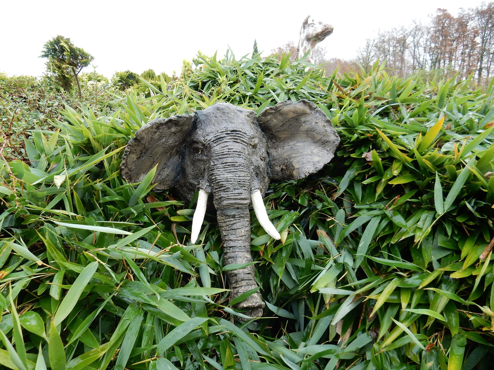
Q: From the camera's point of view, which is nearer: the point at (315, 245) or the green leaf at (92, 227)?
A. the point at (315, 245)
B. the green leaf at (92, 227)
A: B
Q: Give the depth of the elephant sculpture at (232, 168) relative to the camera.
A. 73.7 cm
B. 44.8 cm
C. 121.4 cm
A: A
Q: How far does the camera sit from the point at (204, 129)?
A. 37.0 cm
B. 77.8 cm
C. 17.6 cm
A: B
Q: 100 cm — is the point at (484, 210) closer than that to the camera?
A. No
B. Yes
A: B
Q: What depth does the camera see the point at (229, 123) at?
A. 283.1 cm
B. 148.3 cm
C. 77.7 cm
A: C
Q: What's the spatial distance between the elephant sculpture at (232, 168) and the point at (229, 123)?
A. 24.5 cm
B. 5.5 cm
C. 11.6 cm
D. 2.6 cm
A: C
